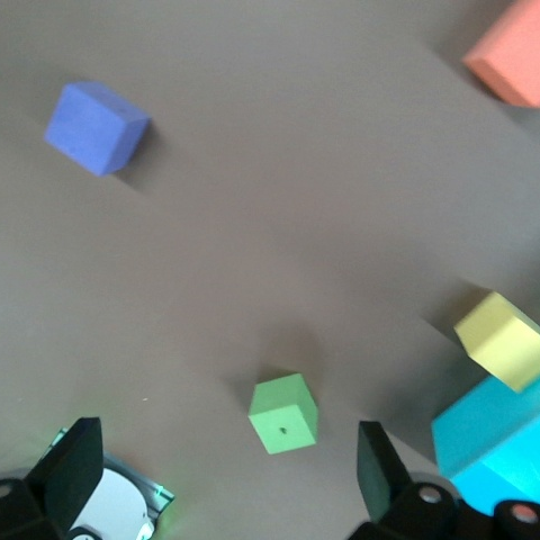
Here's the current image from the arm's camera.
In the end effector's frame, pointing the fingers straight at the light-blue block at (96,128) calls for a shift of 14 cm to the left and 16 cm up.
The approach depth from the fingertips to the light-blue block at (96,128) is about 25 cm.
